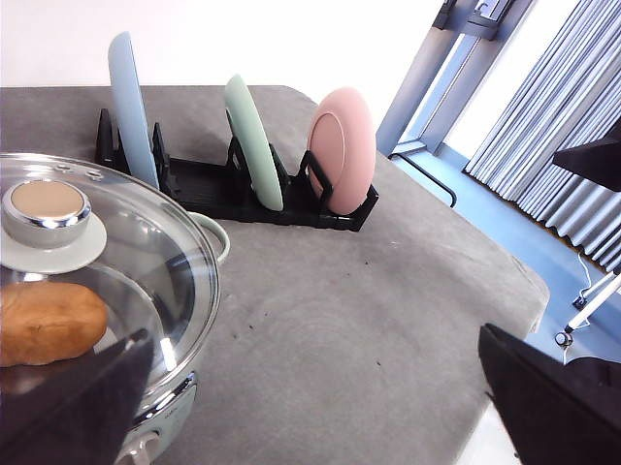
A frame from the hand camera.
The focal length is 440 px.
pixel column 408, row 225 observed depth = 86 cm
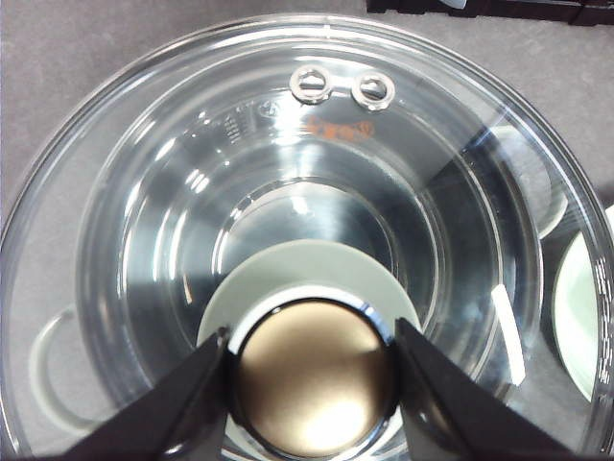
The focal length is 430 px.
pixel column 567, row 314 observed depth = 38 cm
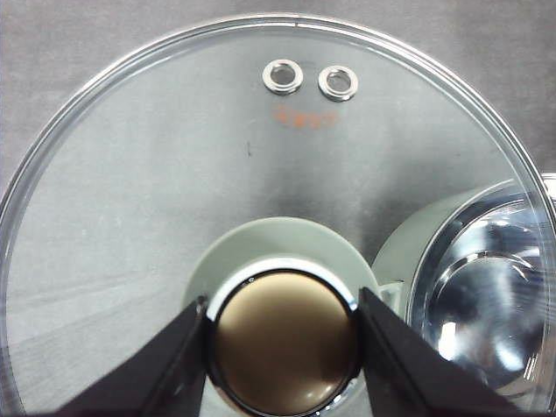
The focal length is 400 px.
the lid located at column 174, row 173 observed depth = 44 cm
